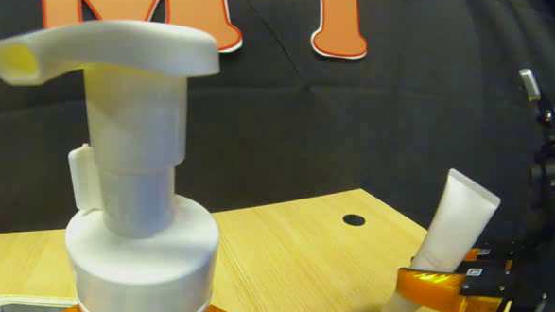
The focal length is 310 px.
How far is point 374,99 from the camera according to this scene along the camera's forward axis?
0.784 m

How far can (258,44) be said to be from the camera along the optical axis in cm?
57.1

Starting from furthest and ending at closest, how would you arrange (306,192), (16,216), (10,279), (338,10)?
(306,192)
(338,10)
(16,216)
(10,279)

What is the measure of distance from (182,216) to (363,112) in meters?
0.755

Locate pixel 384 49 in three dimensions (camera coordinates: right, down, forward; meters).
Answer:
(0.316, -0.311, 0.738)

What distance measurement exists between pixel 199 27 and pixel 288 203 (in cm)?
51.0

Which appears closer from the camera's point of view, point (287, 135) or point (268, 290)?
point (268, 290)

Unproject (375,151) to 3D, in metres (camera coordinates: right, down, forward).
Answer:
(0.292, -0.019, 0.854)

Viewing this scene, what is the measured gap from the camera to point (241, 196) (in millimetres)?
700

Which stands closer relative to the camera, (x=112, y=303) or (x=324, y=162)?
(x=112, y=303)

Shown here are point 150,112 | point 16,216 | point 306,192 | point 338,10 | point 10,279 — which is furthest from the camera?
point 306,192

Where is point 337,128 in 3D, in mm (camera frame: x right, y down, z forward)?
(154, -78, 753)

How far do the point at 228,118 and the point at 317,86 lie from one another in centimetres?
22.8

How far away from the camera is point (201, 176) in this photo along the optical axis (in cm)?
63.2

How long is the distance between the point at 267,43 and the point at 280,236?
44.8 cm

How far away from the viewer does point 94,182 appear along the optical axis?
3.16 inches

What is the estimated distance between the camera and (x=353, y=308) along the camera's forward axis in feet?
1.440

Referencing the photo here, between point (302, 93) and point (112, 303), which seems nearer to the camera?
point (112, 303)

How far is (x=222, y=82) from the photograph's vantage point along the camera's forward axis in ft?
1.853

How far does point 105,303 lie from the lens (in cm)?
6.6

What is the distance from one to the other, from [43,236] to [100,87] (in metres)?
0.684

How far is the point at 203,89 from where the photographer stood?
1.807 feet

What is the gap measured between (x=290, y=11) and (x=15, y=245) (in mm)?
836
